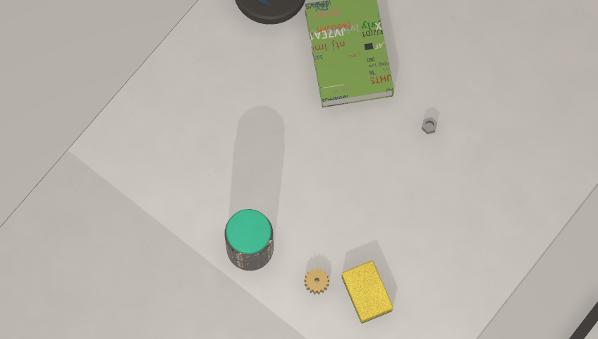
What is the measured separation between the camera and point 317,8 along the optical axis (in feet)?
11.226

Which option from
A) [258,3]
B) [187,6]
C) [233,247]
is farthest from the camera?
[187,6]

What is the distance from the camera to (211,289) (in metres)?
3.308

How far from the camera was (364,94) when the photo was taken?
3.375m

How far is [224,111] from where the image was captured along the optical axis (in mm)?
3402

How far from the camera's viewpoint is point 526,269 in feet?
10.898

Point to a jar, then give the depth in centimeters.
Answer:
(249, 239), 319.8 centimeters

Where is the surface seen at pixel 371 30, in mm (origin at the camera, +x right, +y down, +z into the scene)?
(135, -258, 3410)

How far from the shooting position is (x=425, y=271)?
3.320 meters

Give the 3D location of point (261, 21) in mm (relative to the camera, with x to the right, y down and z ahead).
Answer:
(-70, -276, 3437)

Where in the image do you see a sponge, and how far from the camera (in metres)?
(367,292), 3.277 metres

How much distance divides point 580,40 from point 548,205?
327mm

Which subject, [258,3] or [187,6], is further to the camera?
[187,6]

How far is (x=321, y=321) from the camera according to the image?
3.293 metres

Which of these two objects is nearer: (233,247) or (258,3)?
(233,247)

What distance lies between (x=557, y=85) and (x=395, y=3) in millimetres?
340

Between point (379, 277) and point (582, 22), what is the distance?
2.071 ft

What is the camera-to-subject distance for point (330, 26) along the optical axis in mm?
3412

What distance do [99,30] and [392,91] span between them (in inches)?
38.83
